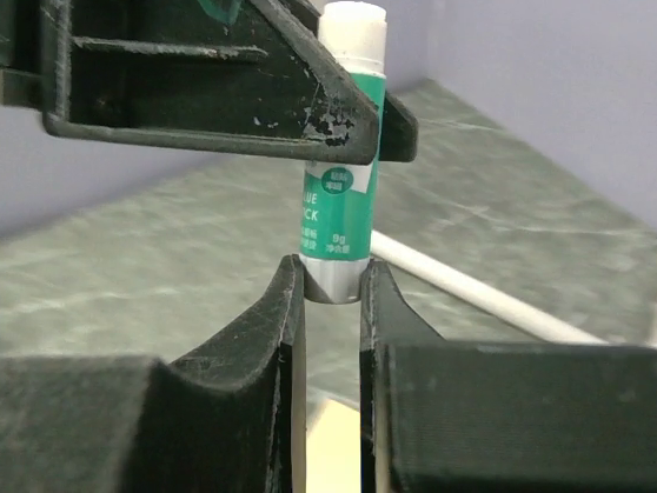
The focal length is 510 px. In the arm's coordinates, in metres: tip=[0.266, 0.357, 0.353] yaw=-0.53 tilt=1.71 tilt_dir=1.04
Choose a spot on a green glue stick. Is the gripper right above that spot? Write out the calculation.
Green glue stick: at (338, 187)
Spot straight below the gripper: (343, 272)
Gap right in the picture ≈ 0.001 m
Gap up in the picture ≈ 0.001 m
Picture right, in the arm's axes = (cos(yaw), sin(yaw)) = (cos(-0.53), sin(-0.53)) = (0.863, -0.506)
Picture up, in the arm's axes = (-sin(yaw), cos(yaw)) = (0.506, 0.863)
Move = gap right × picture right + gap up × picture up = 0.001 × (0.863, -0.506) + 0.001 × (0.506, 0.863) = (0.001, 0.000) m
Goal = tip + move = (0.266, 0.357) + (0.001, 0.000) = (0.267, 0.357) m
Distance to move = √(0.001² + 0.000²) = 0.001 m
Lined up (within 0.02 m)? 0.001 < 0.02, so yes
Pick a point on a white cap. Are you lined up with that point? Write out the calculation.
White cap: at (352, 21)
Spot straight below the gripper: (343, 272)
Gap right in the picture ≈ 0.007 m
Gap up in the picture ≈ 0.026 m
Picture right, in the arm's axes = (cos(yaw), sin(yaw)) = (cos(-0.53), sin(-0.53)) = (0.863, -0.506)
Picture up, in the arm's axes = (-sin(yaw), cos(yaw)) = (0.506, 0.863)
Move = gap right × picture right + gap up × picture up = 0.007 × (0.863, -0.506) + 0.026 × (0.506, 0.863) = (0.019, 0.019) m
Goal = tip + move = (0.266, 0.357) + (0.019, 0.019) = (0.285, 0.376) m
Distance to move = √(0.019² + 0.019²) = 0.027 m
Lined up (within 0.02 m)? 0.027 ≥ 0.02, so no
